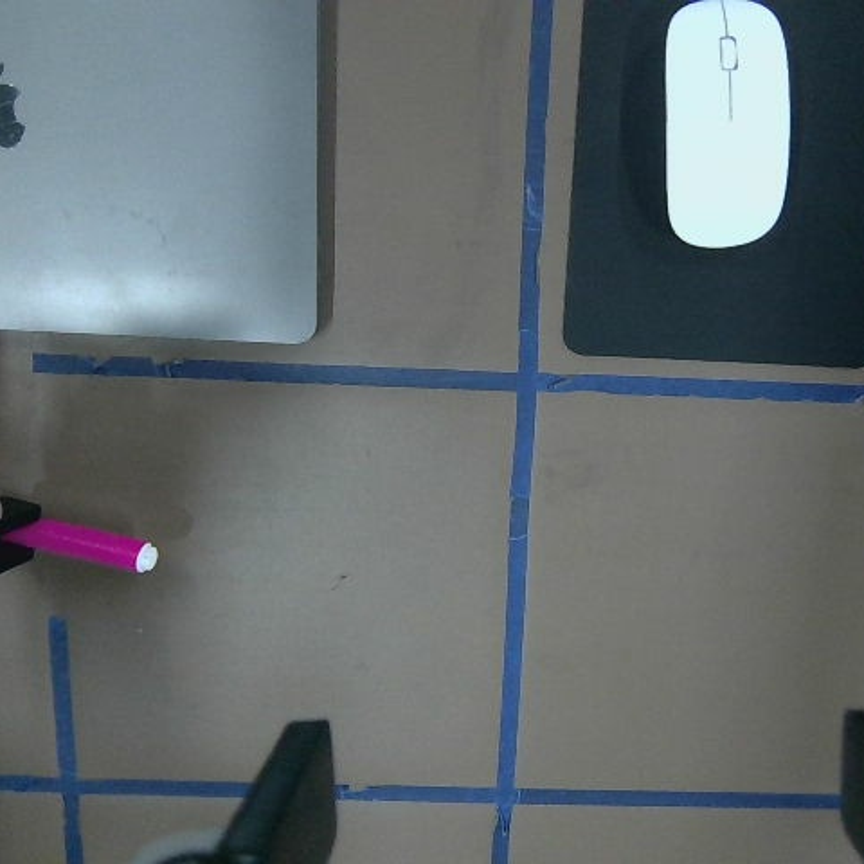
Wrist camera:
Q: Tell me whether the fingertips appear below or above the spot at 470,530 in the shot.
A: Below.
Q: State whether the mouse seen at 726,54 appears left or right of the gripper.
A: Right.
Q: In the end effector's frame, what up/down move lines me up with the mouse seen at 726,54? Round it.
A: Up 20 centimetres.
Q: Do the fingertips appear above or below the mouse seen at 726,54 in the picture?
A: Below.
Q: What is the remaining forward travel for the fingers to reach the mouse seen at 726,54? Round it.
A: 25 centimetres.
